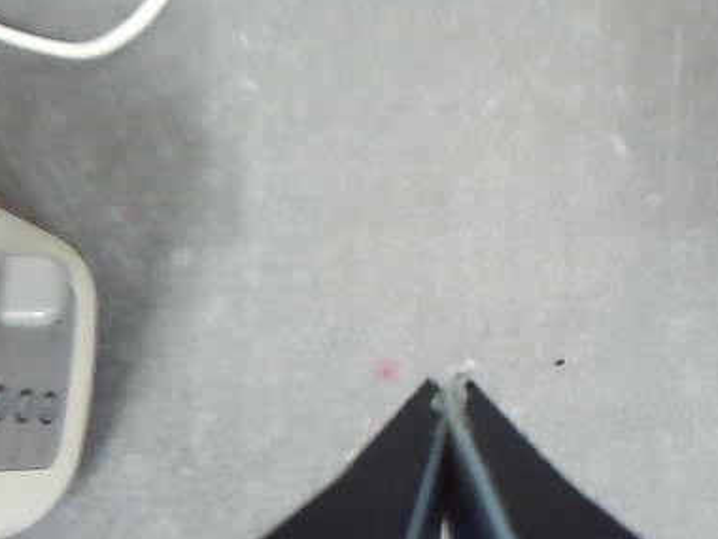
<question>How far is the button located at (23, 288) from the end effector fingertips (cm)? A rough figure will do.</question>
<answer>My estimate: 25 centimeters.</answer>
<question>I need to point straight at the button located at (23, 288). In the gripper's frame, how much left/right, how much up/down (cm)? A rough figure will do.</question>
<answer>Move the gripper 16 centimeters left and 6 centimeters down.</answer>
